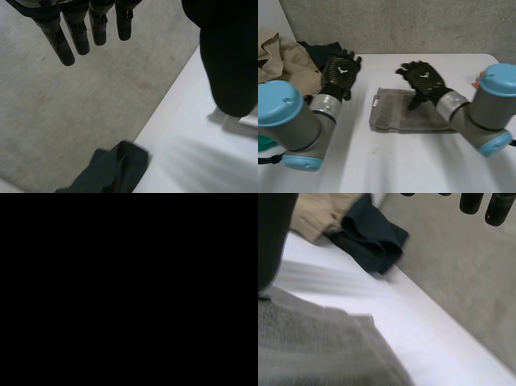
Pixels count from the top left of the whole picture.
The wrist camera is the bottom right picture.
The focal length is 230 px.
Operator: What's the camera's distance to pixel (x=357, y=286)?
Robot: Pixel (x=357, y=286) sits about 0.485 meters away.
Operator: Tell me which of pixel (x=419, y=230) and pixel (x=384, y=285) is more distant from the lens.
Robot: Pixel (x=419, y=230), it's more distant.
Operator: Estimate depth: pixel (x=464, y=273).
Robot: Pixel (x=464, y=273) sits about 0.657 meters away.
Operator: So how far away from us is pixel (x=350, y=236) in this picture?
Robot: Estimated at 0.596 meters.
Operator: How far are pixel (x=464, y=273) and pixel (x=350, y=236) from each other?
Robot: Roughly 0.339 meters.
